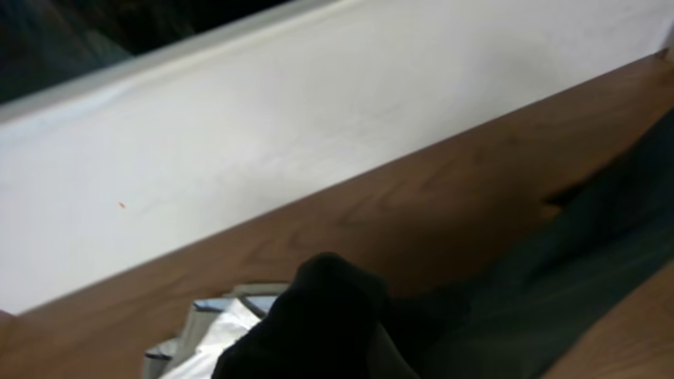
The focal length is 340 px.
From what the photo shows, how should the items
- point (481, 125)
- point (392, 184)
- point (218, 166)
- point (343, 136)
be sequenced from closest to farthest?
point (218, 166) → point (343, 136) → point (392, 184) → point (481, 125)

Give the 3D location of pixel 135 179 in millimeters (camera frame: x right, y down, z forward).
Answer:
(-363, -19, 603)

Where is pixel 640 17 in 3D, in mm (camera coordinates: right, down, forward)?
(665, -382, 750)

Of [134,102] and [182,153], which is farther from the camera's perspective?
[182,153]

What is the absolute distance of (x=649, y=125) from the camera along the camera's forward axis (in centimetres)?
71.4

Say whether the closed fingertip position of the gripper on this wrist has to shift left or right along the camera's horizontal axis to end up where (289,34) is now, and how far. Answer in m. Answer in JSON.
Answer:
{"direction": "left", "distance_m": 0.077}

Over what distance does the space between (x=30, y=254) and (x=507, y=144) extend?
0.99m

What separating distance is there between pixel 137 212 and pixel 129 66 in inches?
11.00

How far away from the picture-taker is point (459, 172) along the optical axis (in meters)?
0.73

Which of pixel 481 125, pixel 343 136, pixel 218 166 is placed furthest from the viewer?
pixel 481 125

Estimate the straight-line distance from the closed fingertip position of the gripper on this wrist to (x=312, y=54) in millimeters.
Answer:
529

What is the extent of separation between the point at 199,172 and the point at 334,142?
0.870ft

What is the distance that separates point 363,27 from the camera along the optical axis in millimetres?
555

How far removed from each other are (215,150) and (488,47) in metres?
0.56

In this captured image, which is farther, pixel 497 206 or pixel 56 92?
pixel 497 206

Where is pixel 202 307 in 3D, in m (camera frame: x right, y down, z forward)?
(-0.221, 0.190, 0.548)

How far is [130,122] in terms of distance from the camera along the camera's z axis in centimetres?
53.3

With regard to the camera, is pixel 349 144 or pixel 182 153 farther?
pixel 349 144

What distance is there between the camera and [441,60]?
64.8 centimetres

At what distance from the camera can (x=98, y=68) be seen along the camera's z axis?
20.13 inches

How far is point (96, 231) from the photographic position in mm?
647

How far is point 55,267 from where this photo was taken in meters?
0.68

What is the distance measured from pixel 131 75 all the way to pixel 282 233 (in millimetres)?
392

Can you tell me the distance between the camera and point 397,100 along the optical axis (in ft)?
2.22

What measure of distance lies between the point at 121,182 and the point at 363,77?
468 mm

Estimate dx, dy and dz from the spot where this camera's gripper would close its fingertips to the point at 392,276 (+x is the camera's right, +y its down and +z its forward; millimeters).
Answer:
(95, 122, 521)

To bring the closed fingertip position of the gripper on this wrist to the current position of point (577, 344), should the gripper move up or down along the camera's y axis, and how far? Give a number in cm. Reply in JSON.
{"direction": "down", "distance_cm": 19.1}
